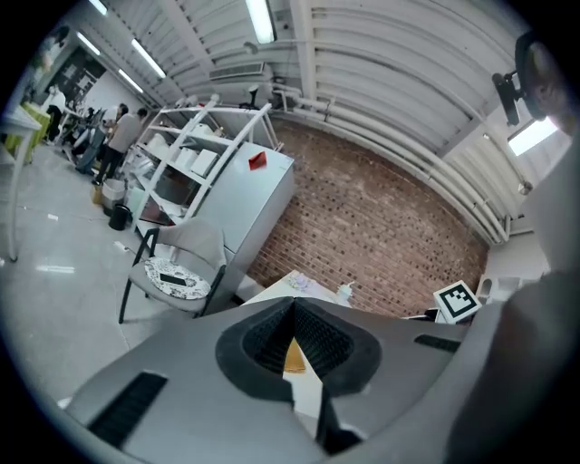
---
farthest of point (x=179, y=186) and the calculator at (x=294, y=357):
point (x=179, y=186)
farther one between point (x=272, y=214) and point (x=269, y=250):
point (x=269, y=250)
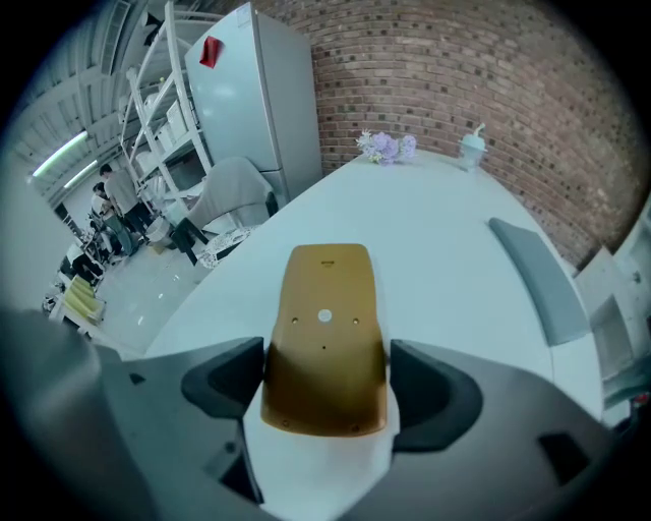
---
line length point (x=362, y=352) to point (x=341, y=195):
27 centimetres
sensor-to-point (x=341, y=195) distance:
28 centimetres
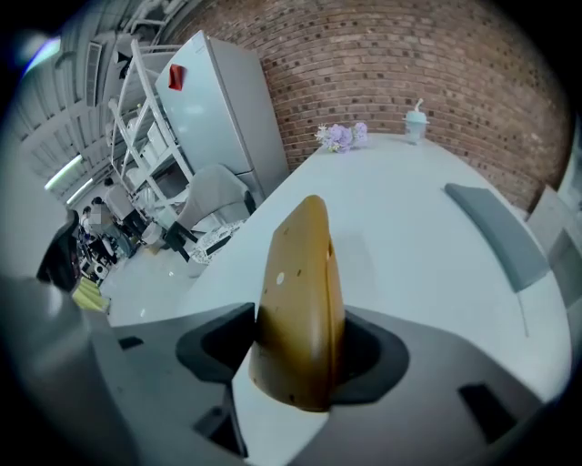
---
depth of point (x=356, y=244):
16 centimetres
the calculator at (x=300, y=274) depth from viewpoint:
9 centimetres
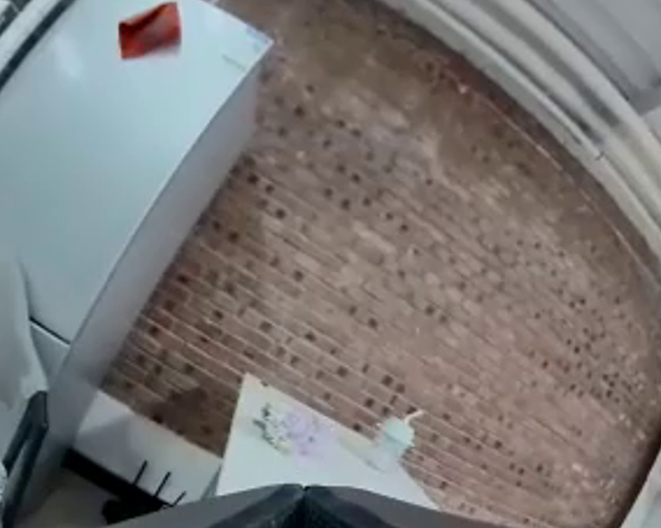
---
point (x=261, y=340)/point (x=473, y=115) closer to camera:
point (x=261, y=340)
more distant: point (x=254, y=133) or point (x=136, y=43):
point (x=254, y=133)
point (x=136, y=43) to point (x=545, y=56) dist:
171 centimetres
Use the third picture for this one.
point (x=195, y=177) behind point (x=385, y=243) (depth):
59 centimetres
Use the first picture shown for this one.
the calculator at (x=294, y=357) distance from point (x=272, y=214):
112 centimetres
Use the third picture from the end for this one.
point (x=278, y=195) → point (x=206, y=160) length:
58 centimetres
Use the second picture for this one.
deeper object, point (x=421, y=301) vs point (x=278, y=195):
point (x=278, y=195)
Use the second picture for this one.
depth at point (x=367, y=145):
37 centimetres
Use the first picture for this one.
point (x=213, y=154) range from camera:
114 centimetres
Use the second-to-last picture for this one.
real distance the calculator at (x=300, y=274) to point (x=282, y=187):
27 centimetres
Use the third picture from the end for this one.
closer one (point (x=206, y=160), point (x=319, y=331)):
point (x=319, y=331)
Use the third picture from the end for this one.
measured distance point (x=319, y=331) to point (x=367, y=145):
49 centimetres
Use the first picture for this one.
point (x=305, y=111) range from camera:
152 centimetres
